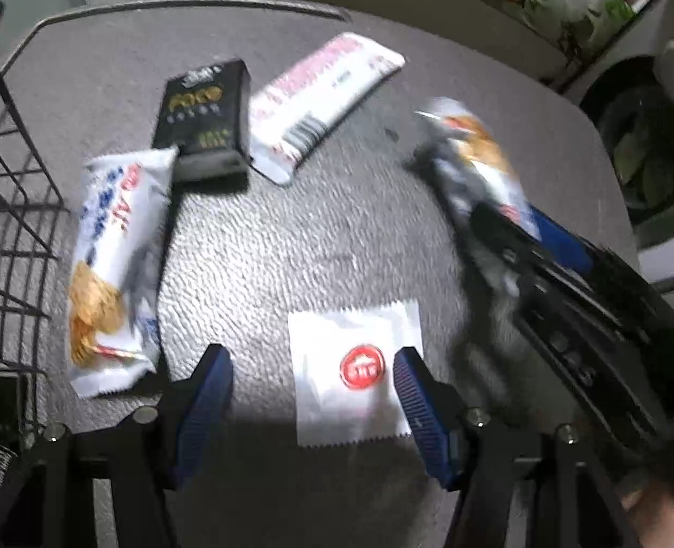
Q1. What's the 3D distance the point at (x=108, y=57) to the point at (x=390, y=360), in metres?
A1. 0.261 m

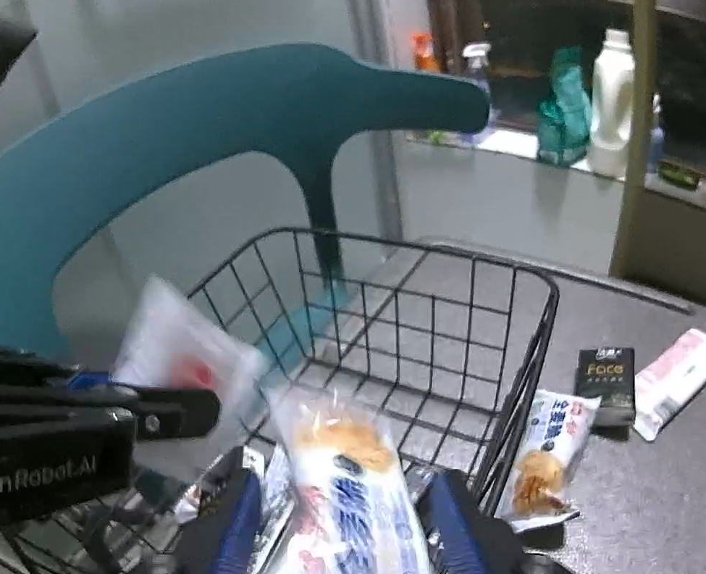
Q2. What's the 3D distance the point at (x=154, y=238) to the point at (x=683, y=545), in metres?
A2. 0.808 m

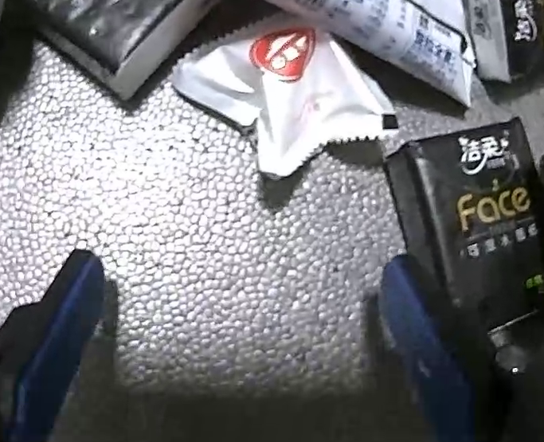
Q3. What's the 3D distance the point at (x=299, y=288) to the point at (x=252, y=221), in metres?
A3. 0.025 m

